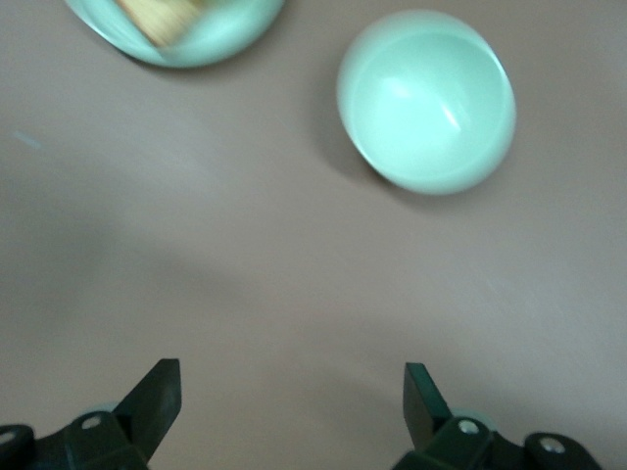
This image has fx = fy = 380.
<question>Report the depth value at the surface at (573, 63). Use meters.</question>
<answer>0.355 m</answer>
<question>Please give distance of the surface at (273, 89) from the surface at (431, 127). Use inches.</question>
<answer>5.8 in</answer>
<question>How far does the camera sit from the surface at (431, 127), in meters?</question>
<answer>0.338 m</answer>
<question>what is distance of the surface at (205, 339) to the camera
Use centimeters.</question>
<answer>34.4 cm</answer>
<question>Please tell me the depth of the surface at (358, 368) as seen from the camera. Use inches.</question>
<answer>13.6 in</answer>
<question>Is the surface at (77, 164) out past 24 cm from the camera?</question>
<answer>Yes</answer>
